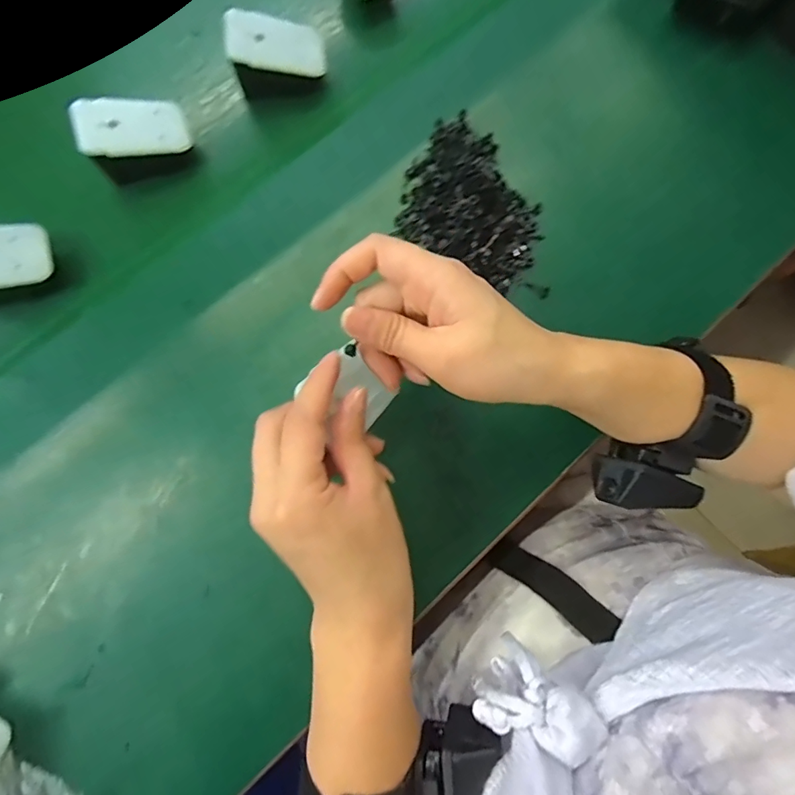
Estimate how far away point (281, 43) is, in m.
0.330
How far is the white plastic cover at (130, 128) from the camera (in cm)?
31.5
